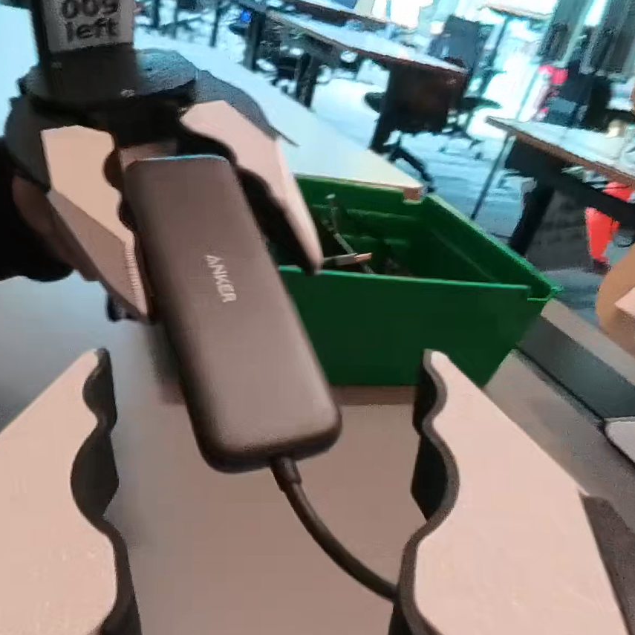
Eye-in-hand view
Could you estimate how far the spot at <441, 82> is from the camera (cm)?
approximately 388.5 cm
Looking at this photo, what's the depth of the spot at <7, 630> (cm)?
approximately 6.1 cm
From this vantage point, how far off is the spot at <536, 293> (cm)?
approximately 51.4 cm
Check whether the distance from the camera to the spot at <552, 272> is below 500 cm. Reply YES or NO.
YES
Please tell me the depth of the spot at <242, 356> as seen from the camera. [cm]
approximately 16.5 cm
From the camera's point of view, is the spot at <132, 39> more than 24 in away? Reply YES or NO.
NO
